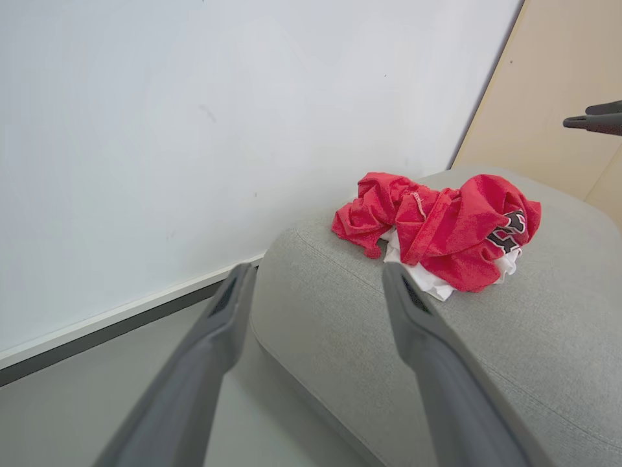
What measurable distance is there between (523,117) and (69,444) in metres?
1.675

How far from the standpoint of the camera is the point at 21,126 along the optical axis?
0.383 metres

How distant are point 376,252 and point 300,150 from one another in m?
0.440

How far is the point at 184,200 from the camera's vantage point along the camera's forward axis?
61.6 centimetres

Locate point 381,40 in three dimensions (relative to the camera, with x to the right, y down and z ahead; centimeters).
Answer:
(17.8, -49.0, 81.2)

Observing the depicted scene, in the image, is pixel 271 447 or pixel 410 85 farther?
pixel 410 85

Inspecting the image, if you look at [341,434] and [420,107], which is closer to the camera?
[341,434]

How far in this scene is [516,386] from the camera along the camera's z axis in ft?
1.095

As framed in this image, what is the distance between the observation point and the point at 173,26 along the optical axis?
18.18 inches

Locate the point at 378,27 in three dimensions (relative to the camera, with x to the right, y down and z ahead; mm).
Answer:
(166, -506, 786)

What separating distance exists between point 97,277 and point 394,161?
1.032 m

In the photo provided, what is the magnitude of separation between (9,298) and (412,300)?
2.028ft

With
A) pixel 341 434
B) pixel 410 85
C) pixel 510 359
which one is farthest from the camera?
pixel 410 85

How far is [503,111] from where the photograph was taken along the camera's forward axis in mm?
1304

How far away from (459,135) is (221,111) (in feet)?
4.606

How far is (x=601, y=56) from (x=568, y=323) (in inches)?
46.92

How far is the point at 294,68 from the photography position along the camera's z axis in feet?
2.168

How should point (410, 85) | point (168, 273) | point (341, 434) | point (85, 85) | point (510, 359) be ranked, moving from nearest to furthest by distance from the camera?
point (510, 359) → point (85, 85) → point (341, 434) → point (168, 273) → point (410, 85)

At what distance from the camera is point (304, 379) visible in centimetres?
51.2

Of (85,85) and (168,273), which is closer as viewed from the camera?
(85,85)

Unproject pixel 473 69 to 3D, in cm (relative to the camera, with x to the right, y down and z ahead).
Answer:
(67.8, -68.2, 132.0)

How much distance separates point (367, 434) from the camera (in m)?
0.444

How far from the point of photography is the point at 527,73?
1.214 metres
